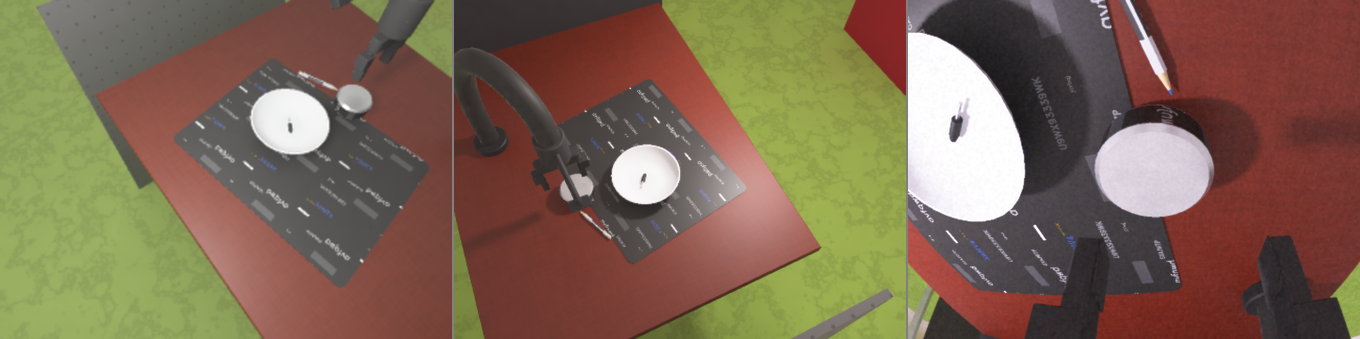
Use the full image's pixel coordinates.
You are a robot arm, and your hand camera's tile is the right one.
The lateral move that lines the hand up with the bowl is 0.241 meters left.
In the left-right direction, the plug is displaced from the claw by 0.182 meters left.
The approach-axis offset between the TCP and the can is 0.069 meters.
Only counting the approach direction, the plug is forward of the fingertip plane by 0.089 meters.
